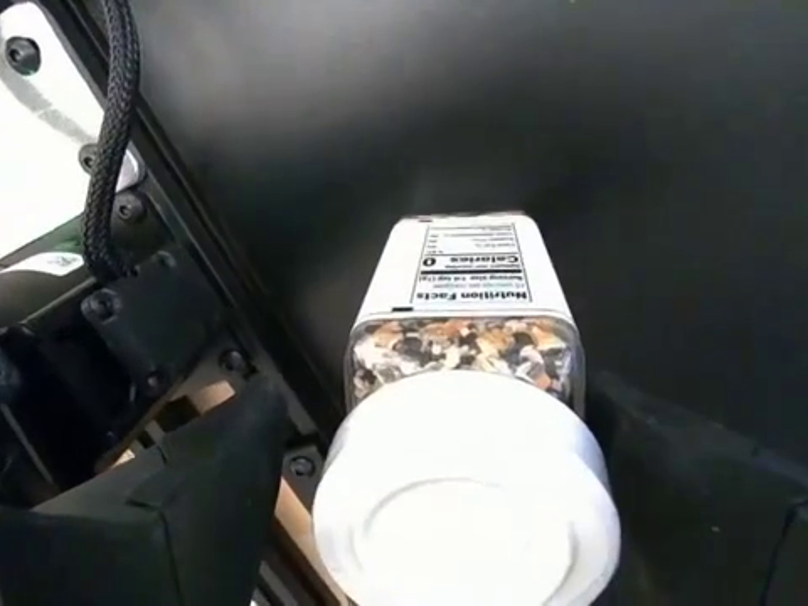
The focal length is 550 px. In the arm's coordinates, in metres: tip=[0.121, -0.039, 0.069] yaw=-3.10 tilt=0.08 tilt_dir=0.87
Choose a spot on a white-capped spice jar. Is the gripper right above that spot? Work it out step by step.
White-capped spice jar: pixel (465, 512)
Spot straight below the gripper: (432, 404)
Error right in the image ≈ 0.003 m
Error up in the image ≈ 0.007 m (measured in the arm's xy plane; from this camera angle, the point appears below the landing spot)
Image right, in the arm's axes = (cos(yaw), sin(yaw)) = (cos(-3.10), sin(-3.10)) = (-0.999, -0.042)
Image up, in the arm's axes = (-sin(yaw), cos(yaw)) = (0.042, -0.999)
Move = error right × image right + error up × image up = 0.003 × (-0.999, -0.042) + 0.007 × (0.042, -0.999) = (-0.003, -0.007) m
Goal = tip + move = (0.121, -0.039) + (-0.003, -0.007) = (0.118, -0.046) m
Distance to move = √((-0.003)² + (-0.007)²) = 0.008 m
Lined up (within 0.02 m)? 0.008 < 0.02, so yes
